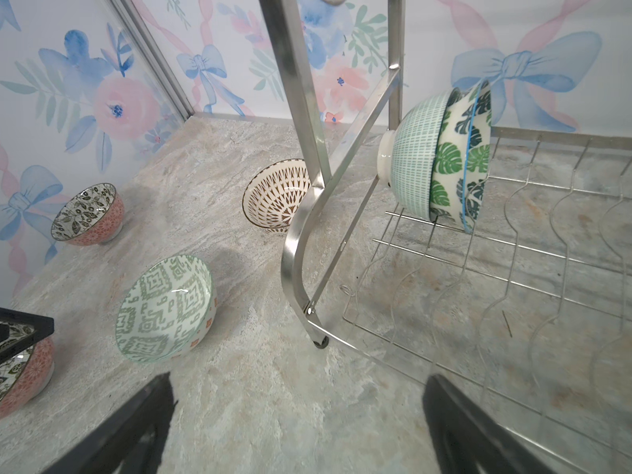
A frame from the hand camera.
Q: For this image, determine the depth of the green leaf bowl @ (462, 164). In cm, please.
A: 20.3
Q: which one is more distant the mint dashed bowl @ (412, 164) or pixel (234, 143)
A: pixel (234, 143)
Q: camera to pixel (56, 196) longer than camera to pixel (74, 372)? True or false?
A: True.
Q: Estimate depth: pixel (599, 203). In cm, please.
A: 30.9
Q: Say how far the green leaf bowl @ (462, 164) is from the mint dashed bowl @ (412, 164). In cm, please.
A: 3.8
Q: Compare the depth of pixel (122, 83) and pixel (382, 290); which is closer to the camera?
A: pixel (382, 290)
